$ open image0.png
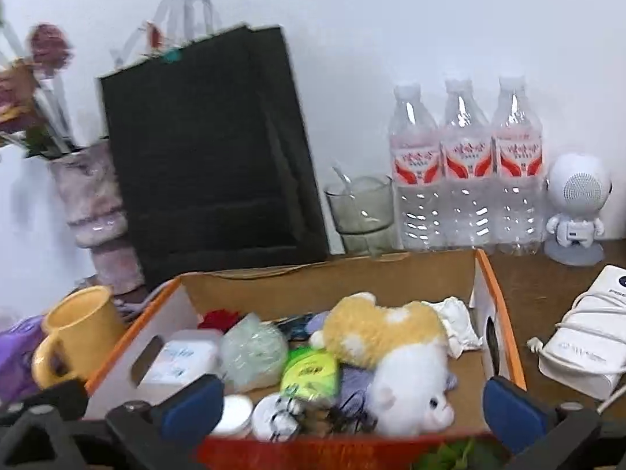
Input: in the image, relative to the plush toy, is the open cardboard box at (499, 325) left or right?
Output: Right
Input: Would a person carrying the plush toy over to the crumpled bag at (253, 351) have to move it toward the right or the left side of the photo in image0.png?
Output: Left
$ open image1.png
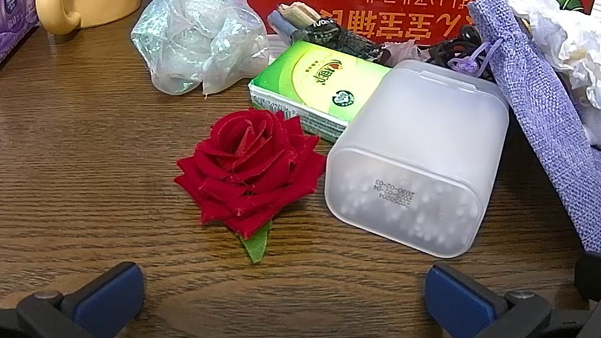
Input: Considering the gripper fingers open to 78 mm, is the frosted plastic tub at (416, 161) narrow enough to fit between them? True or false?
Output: True
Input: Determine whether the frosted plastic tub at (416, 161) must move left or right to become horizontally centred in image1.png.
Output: Left
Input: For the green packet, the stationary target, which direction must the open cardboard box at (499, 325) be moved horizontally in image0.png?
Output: Left
